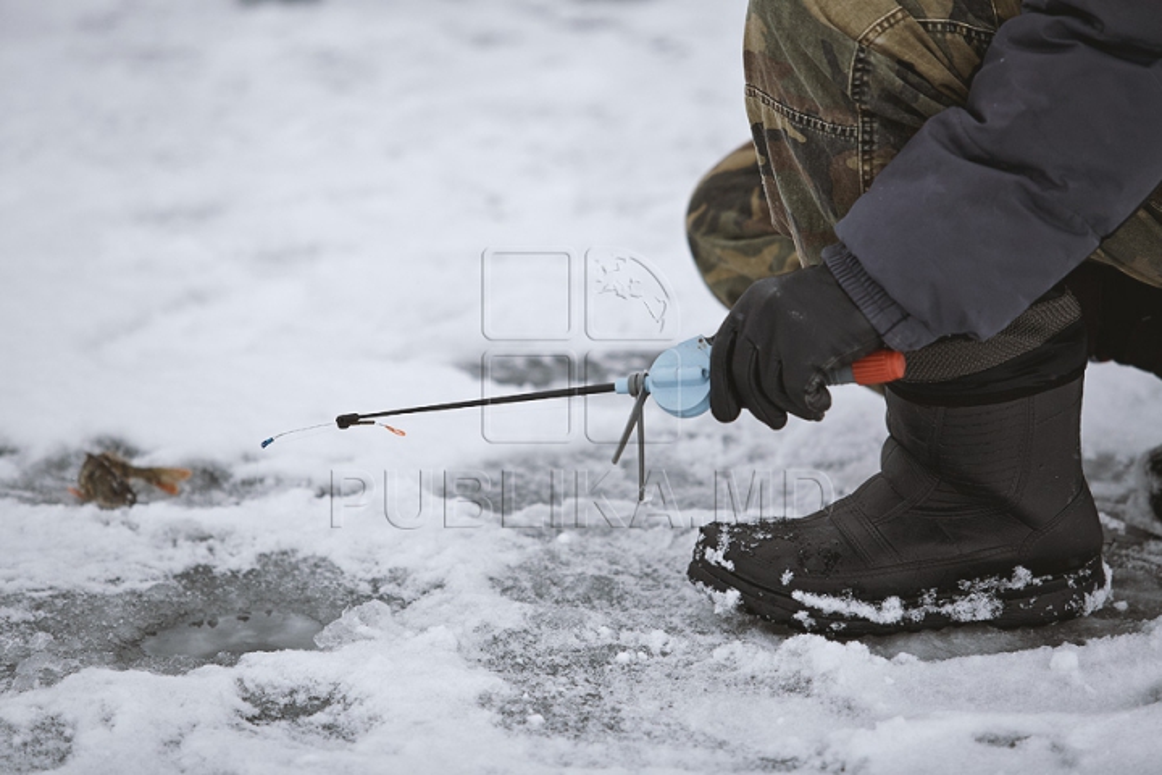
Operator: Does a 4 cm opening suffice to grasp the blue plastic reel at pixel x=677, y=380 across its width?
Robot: No.
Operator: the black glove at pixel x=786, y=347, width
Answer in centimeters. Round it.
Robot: 12 cm.
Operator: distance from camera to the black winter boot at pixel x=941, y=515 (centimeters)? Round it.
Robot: 121 cm.
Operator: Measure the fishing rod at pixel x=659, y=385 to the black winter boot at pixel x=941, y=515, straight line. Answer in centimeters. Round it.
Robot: 24 cm.
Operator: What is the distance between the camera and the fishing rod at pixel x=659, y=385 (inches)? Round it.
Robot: 45 in.
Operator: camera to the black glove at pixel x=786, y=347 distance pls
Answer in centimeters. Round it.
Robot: 110 cm.
